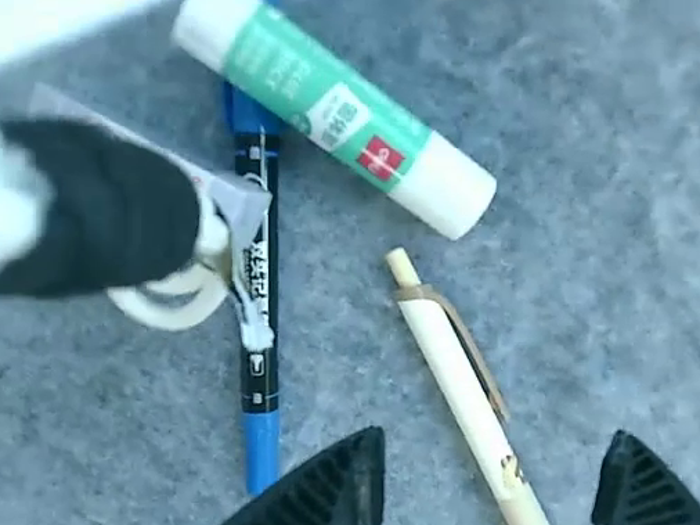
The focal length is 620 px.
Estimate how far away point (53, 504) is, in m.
0.18
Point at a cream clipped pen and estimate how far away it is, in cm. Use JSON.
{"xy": [441, 335], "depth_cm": 17.0}
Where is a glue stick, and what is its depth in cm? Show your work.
Position in the image: (235, 33)
Edge pixels: (310, 139), (357, 73)
Span in pixels = √((357 - 310)² + (139 - 73)²) = 81 px
Actual span ≈ 1.8 cm
Depth = focal length · actual span / span in pixels = 620 · 1.8 / 81 = 13.8 cm
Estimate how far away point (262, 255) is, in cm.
16.4
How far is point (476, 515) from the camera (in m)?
0.19
